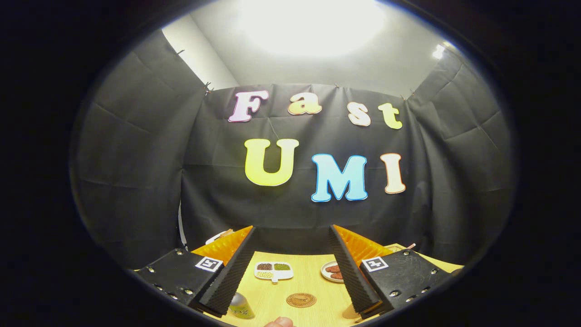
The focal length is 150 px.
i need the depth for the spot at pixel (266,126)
~85.6 cm.

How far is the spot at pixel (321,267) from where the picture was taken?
~45.6 cm.

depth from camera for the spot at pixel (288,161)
~79.0 cm.

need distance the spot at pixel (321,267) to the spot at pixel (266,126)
~88.7 cm.

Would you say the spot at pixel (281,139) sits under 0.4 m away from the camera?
Nope.

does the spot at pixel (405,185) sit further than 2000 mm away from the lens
Nope.

